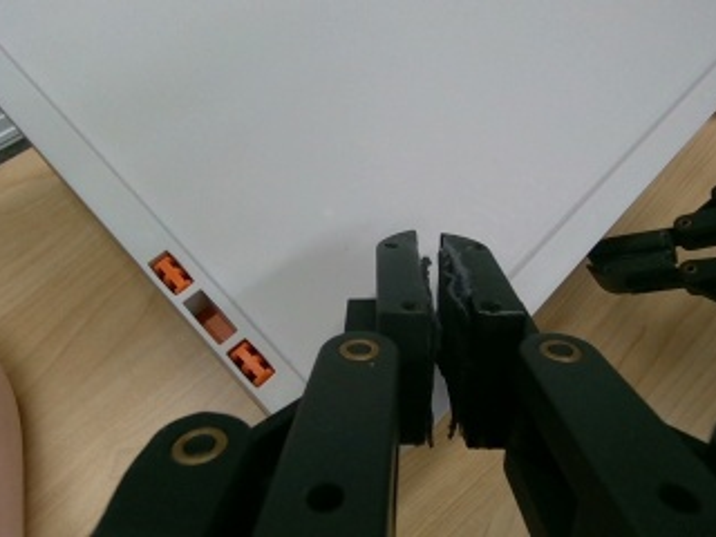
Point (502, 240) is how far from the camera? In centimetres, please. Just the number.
12
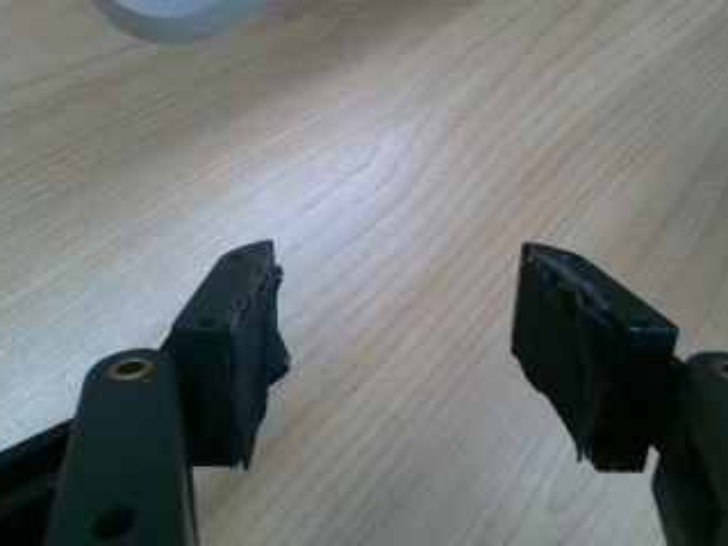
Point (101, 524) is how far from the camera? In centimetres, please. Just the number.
5
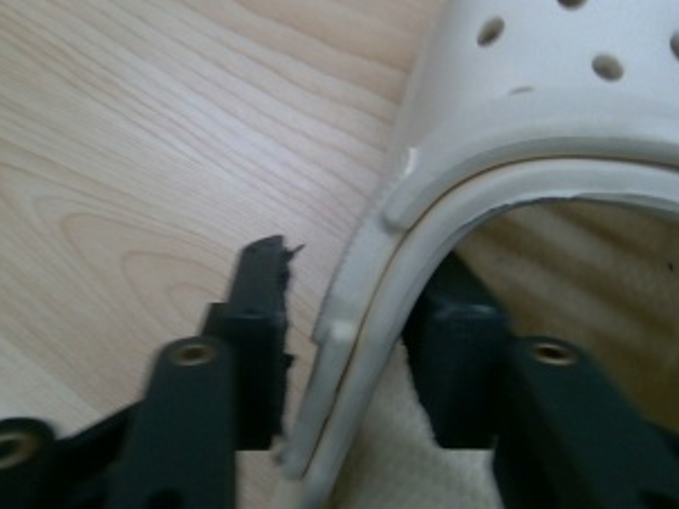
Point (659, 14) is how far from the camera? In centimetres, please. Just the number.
8
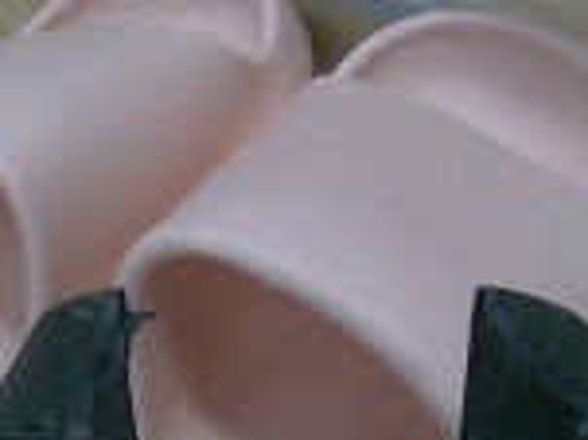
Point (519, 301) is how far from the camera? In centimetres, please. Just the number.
10
